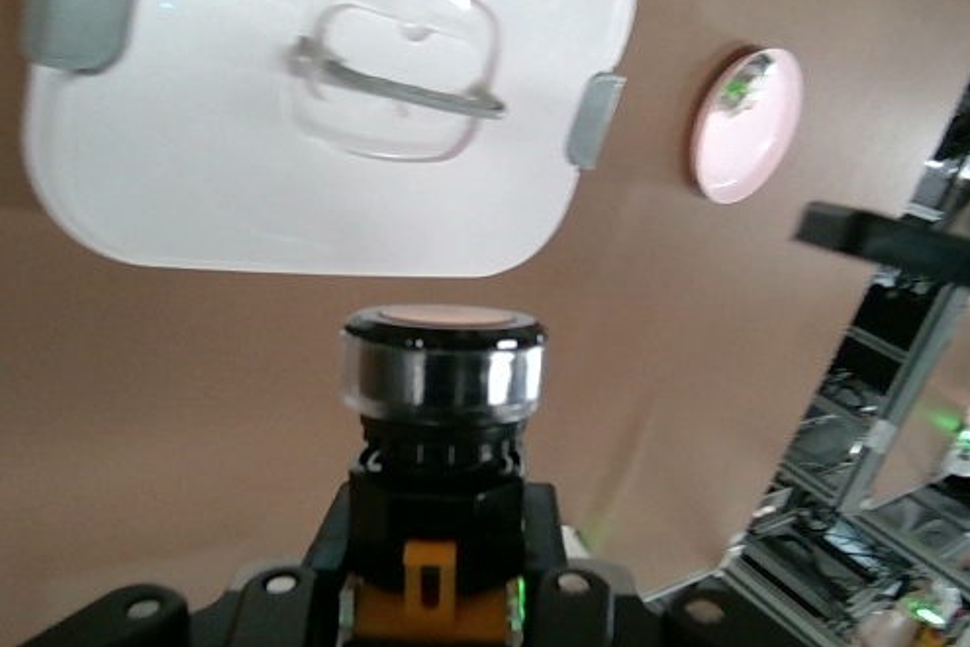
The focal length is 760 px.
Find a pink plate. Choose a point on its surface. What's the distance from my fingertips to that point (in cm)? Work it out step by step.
Where the fingertips would meet: pixel (444, 552), depth ≈ 16.4 cm
Pink plate: pixel (749, 114), depth ≈ 86.6 cm
Forward = object depth - fingertip depth = 86.6 - 16.4 = 70.2 cm
Right of the fingertips ≈ 30.4 cm
Down from the fingertips ≈ -23.4 cm
Distance = sqrt(forward^2 + right^2 + down^2) = sqrt(70.2^2 + 30.4^2 + (-23.4)^2) = 80.0 cm
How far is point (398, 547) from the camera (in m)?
0.122
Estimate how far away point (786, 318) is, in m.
1.190
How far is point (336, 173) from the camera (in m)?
0.397
